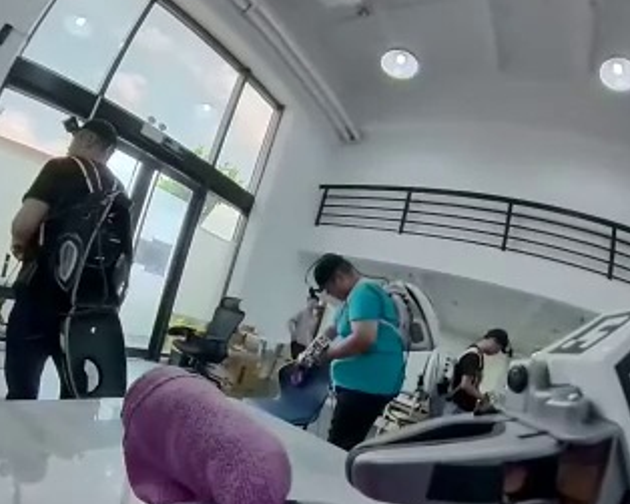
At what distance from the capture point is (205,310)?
4312 millimetres

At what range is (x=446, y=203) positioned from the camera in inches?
197.51

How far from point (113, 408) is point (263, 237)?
4.501m

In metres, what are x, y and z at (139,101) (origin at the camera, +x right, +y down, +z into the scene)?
(-1.922, -1.906, 3.265)

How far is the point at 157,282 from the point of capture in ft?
11.766

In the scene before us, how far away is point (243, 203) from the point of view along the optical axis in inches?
190.77

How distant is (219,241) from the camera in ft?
14.973

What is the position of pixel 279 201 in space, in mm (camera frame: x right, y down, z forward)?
(-561, -837, 5192)

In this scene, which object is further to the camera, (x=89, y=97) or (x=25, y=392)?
(x=89, y=97)

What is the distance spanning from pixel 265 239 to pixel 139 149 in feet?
7.592

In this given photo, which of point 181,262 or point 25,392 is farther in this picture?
point 181,262

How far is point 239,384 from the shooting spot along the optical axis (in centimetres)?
353.3

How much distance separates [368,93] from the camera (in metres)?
6.399

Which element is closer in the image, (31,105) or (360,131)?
(31,105)

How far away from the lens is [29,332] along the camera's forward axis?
0.835 metres

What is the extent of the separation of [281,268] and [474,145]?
12.618 feet

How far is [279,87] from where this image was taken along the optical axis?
5065 millimetres

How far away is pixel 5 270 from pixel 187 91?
3227mm

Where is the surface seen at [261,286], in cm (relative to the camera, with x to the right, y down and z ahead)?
(-84.6, 53.1, 488.2)

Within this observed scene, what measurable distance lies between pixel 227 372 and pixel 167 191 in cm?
245.8

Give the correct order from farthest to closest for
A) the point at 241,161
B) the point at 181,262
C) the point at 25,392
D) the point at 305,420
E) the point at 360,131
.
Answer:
the point at 360,131, the point at 241,161, the point at 181,262, the point at 305,420, the point at 25,392

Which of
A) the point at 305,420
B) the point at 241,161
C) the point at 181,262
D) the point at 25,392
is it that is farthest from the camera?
the point at 241,161

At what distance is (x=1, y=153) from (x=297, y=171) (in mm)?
4329
